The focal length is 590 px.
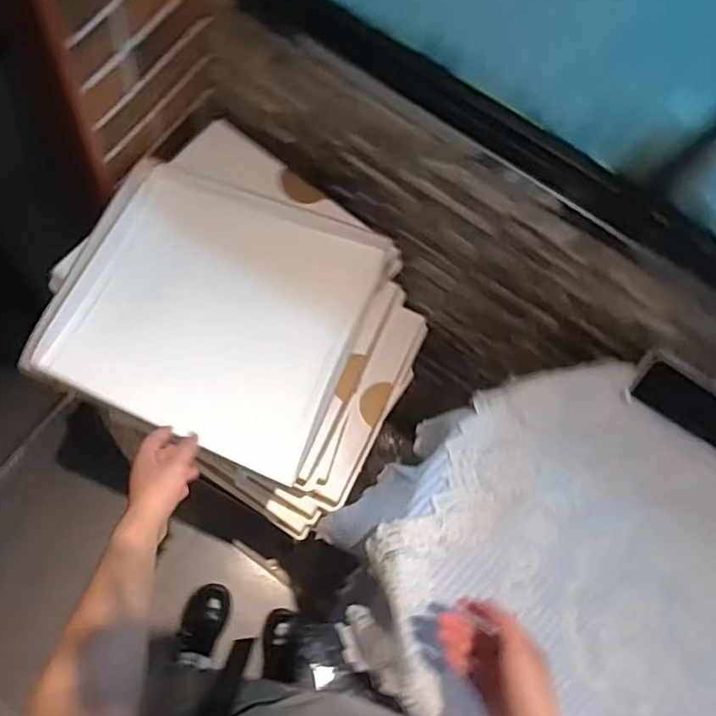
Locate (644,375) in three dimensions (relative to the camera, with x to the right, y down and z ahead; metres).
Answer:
(0.344, 0.030, 0.832)

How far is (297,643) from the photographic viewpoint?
129.0 centimetres

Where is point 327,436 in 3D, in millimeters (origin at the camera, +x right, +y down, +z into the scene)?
(-51, 119, 881)

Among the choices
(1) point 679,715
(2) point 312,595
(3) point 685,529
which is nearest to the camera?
(1) point 679,715

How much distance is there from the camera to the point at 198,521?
1326 millimetres

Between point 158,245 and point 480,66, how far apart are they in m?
0.441

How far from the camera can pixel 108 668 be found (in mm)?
351

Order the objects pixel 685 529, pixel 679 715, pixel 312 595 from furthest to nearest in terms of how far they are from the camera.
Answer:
pixel 312 595 > pixel 685 529 > pixel 679 715

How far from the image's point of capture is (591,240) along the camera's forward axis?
79.6cm

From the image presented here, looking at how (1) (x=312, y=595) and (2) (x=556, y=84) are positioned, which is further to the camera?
(1) (x=312, y=595)

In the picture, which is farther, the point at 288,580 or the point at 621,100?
the point at 288,580

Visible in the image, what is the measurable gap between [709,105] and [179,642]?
1311mm

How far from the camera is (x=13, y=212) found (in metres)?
0.972

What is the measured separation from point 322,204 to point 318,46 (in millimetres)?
192

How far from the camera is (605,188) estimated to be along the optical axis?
2.493 ft

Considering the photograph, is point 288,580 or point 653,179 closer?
point 653,179

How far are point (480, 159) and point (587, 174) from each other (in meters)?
0.122

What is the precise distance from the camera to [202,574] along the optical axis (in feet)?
4.263

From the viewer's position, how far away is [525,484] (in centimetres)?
76.3

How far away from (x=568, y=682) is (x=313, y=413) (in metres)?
0.425

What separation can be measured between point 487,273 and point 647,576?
1.440 feet

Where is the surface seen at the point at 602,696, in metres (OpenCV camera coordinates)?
(0.268, 0.385, 0.693)

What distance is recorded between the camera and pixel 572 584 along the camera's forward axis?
73.5cm
